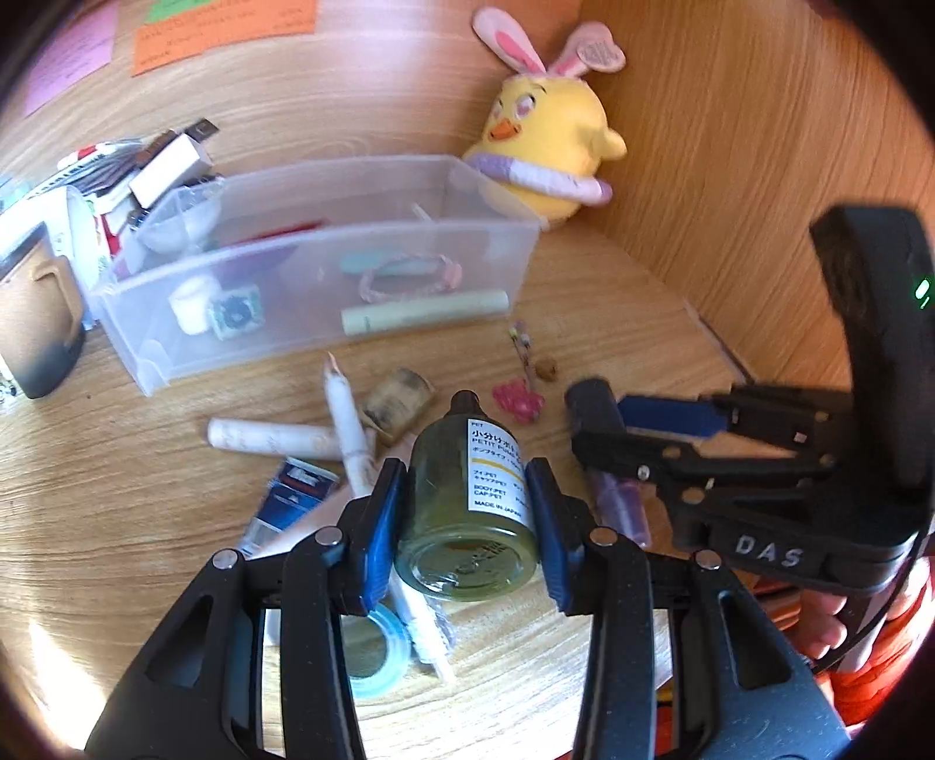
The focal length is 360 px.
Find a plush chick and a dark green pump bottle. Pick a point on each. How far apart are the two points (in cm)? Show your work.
Plush chick: pixel (550, 122), depth ≈ 26.8 cm
Dark green pump bottle: pixel (468, 539), depth ≈ 8.4 cm
Difference in the image plane ≈ 29.0 cm
Depth difference = 26.8 - 8.4 = 18.4 cm
Total distance = √(difference in the image plane² + depth difference²) = √(29.0² + 18.4²) = 34.3 cm
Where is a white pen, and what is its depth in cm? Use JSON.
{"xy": [414, 610], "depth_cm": 10.3}
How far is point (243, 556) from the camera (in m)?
0.07
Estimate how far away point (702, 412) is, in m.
0.14
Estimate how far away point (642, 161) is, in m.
0.30
